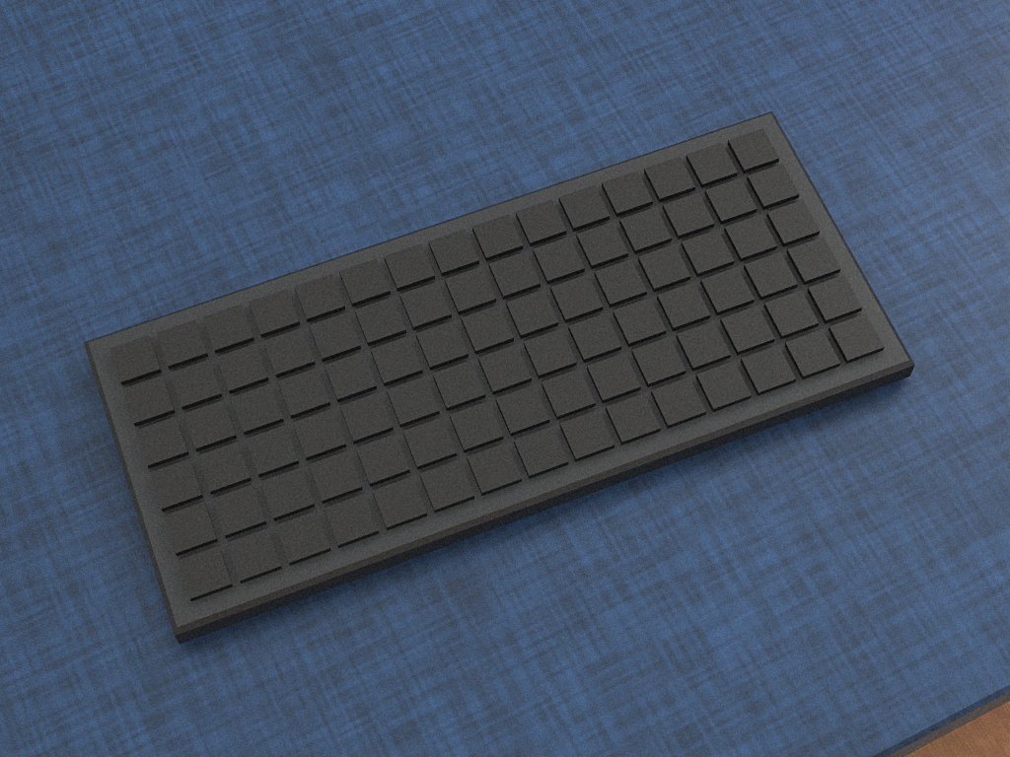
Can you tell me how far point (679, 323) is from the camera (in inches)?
25.96

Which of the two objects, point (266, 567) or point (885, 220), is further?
point (885, 220)

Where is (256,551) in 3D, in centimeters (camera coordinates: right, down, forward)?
(-9.2, 6.4, 61.9)

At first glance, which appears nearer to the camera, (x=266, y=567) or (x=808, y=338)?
(x=266, y=567)

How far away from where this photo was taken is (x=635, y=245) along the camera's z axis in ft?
2.22

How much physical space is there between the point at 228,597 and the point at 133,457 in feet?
0.23

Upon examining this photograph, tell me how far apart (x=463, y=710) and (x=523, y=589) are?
0.167ft

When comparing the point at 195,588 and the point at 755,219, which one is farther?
the point at 755,219

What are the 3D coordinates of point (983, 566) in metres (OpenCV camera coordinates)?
(0.180, 0.071, 0.631)

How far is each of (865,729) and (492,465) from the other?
0.17m

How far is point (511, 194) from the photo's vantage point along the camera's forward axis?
70.8 centimetres

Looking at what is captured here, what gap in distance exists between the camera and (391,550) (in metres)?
0.62

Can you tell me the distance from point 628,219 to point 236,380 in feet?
0.56

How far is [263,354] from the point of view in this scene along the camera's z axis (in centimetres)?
65.9

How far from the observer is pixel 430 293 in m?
0.67

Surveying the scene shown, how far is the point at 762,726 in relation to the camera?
604mm

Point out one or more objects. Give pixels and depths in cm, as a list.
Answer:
- keyboard (484, 371): 65.1 cm

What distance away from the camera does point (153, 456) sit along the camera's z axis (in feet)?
2.09
